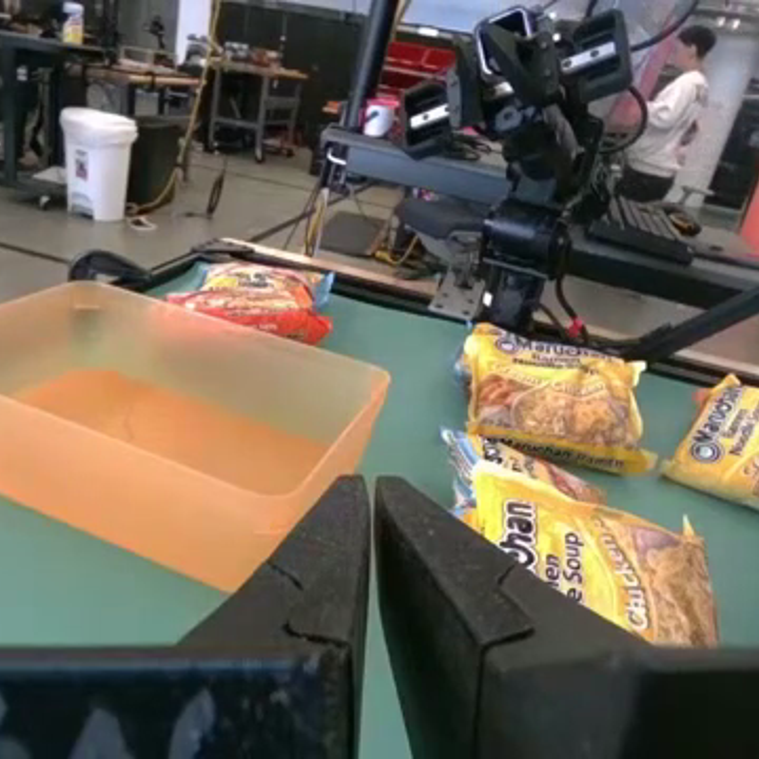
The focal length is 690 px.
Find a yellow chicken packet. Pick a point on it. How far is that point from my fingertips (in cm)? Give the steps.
Where the fingertips would meet: pixel (372, 505), depth ≈ 11.0 cm
Yellow chicken packet: pixel (549, 391), depth ≈ 52.3 cm
Ahead = object depth − fingertip depth = 52.3 − 11.0 = 41.3 cm
Right of the fingertips ≈ 17.4 cm
Down from the fingertips ≈ -1.5 cm
Distance = √(ahead² + right² + down²) = √(41.3² + 17.4² + (-1.5)²) = 44.8 cm
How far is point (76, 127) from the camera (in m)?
3.743
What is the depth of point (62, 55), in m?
4.039
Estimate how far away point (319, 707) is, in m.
0.036
